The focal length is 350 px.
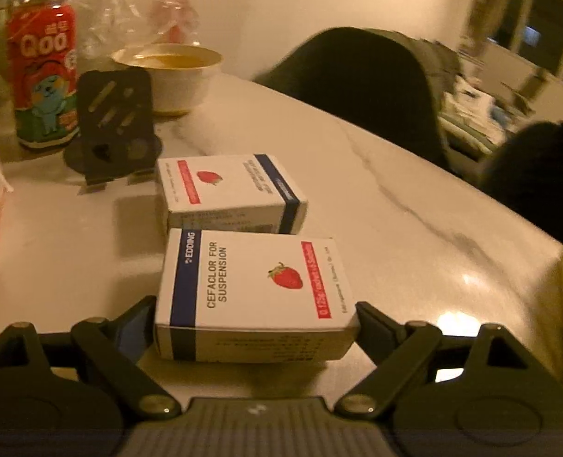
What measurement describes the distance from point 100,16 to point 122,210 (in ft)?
0.684

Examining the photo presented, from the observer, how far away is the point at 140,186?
23.5 centimetres

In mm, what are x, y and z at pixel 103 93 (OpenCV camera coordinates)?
(-125, -96, 209)

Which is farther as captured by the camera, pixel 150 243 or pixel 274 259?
pixel 150 243

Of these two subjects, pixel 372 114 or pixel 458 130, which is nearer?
pixel 372 114

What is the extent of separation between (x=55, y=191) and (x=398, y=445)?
25.2 centimetres

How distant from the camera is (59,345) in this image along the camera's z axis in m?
0.077

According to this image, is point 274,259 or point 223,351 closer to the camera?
point 223,351

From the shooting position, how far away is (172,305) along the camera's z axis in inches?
4.68

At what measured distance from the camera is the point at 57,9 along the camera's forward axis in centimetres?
17.6

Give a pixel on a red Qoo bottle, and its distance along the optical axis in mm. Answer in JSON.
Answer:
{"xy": [43, 76], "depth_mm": 195}

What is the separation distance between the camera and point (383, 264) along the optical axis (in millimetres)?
227

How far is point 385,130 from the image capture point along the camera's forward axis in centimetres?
82.8

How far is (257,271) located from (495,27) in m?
4.851

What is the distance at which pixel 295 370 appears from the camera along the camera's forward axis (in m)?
0.155

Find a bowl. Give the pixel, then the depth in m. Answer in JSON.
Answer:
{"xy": [168, 72], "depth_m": 0.273}

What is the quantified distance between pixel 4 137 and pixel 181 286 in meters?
0.282

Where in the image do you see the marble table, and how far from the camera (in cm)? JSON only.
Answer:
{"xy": [417, 224], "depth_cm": 27.5}

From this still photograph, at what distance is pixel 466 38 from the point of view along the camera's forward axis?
3.160m

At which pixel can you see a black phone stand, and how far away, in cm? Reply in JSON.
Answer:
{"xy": [114, 123], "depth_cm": 22.1}

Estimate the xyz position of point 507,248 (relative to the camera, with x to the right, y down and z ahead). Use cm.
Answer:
(21.7, 1.9, 28.0)
